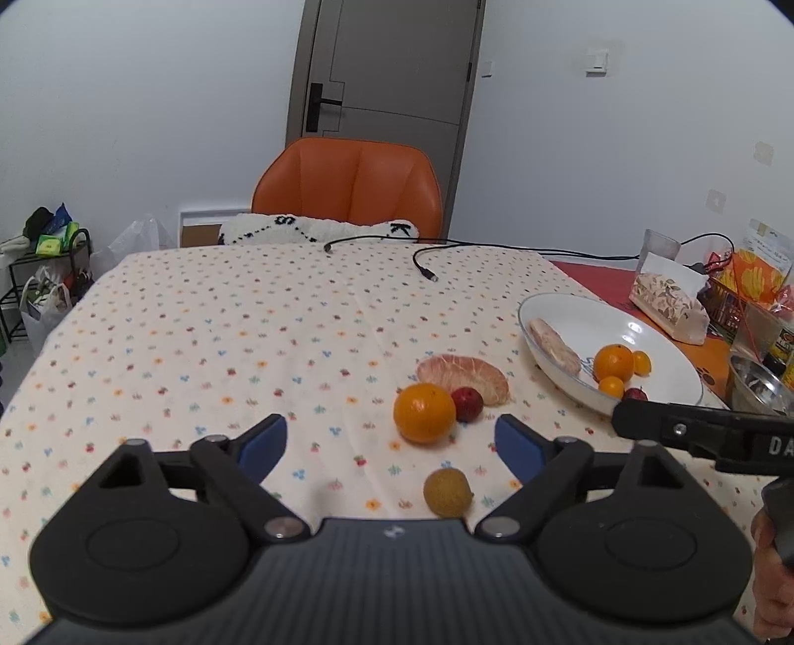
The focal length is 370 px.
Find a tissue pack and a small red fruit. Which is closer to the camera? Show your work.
Tissue pack: at (668, 308), depth ≈ 44.6 cm
Small red fruit: at (468, 405), depth ≈ 24.5 cm
Depths: 24.5 < 44.6
Closer to the camera: small red fruit
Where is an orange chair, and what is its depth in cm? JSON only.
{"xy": [350, 186], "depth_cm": 90.7}
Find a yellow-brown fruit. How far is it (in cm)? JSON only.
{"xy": [447, 491], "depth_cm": 17.8}
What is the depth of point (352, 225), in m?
0.851
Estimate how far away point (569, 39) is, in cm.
91.5
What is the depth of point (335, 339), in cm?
31.9
